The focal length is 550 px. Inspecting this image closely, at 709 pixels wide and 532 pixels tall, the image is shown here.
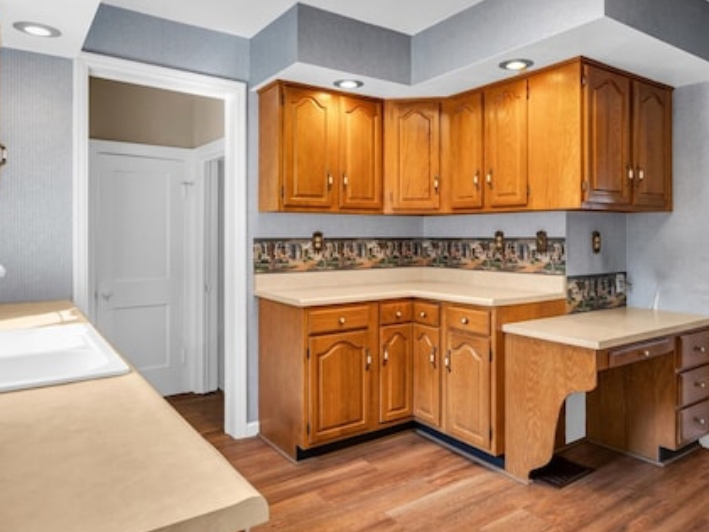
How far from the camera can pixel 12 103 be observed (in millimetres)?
2791

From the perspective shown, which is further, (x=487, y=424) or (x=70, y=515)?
(x=487, y=424)

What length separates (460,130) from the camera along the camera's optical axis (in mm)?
3505

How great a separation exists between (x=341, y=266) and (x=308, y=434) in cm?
120

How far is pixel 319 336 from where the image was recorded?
3.10 m

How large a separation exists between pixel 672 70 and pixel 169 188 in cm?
348

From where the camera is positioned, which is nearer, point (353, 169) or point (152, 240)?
point (353, 169)

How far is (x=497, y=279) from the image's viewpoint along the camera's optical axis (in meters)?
3.63

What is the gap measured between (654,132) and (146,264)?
11.7 feet

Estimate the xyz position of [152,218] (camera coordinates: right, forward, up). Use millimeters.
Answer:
(-1491, 4206, 359)

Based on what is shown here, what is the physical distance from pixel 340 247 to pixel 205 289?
121 centimetres

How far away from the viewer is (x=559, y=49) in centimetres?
259

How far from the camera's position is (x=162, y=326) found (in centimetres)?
433

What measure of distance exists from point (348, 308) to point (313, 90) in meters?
1.35

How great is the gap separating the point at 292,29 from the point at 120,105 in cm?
178

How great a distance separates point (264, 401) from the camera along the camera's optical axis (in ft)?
11.5

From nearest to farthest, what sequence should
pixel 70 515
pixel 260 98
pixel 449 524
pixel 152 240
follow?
pixel 70 515 → pixel 449 524 → pixel 260 98 → pixel 152 240

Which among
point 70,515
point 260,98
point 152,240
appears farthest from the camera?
point 152,240

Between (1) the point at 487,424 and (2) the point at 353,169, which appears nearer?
(1) the point at 487,424

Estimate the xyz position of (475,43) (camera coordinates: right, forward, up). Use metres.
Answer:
(0.64, 2.82, 1.18)

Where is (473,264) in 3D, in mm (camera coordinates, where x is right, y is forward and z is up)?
(840, 3819, 15)

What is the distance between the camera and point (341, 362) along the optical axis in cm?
319

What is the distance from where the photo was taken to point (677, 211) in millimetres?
3234
